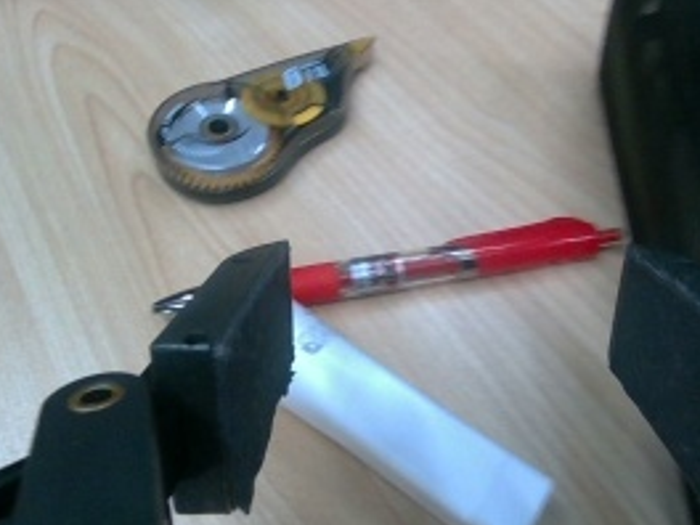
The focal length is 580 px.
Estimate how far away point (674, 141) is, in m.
0.136
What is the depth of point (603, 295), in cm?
18.6
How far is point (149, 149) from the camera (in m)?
0.194
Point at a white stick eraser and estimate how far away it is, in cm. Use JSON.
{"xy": [470, 481], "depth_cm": 13.3}
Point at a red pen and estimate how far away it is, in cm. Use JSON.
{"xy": [555, 239], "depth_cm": 18.7}
